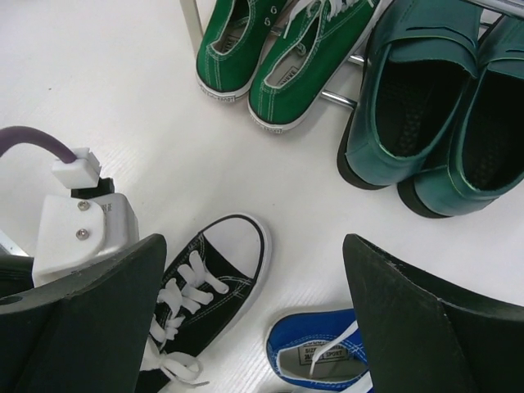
How far does the dark green loafer at column 421, row 51 sit to either side of the jaws? Reply in plain English.
I need to move sideways to line up with the dark green loafer at column 421, row 51, and the move is 0.152 m to the right.
Report the distance the dark green loafer at column 421, row 51 lies ahead of the fingertips along the gripper's heading. Reply in plain English.
To be level with the dark green loafer at column 421, row 51, the gripper must still advance 0.213 m.
From fingertips to the blue sneaker at column 317, row 354, what's the distance? Reply in plain English.
From the fingertips, the distance to the blue sneaker at column 317, row 354 comes to 0.168 m.
How far must I translate sideways so my jaws align with the black sneaker at column 211, row 282? Reply in plain English.
To be in line with the black sneaker at column 211, row 282, the fingertips should slide 0.043 m to the left.
